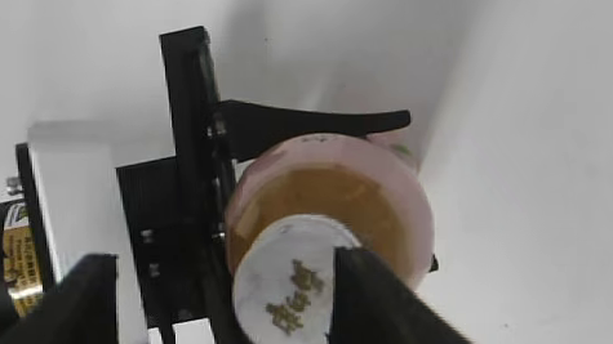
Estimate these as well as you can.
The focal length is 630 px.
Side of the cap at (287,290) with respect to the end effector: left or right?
With respect to the fingers, the cap at (287,290) is located on the right.
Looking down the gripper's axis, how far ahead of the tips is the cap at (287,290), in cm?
The forward distance from the fingertips along the tool axis to the cap at (287,290) is 0.7 cm.
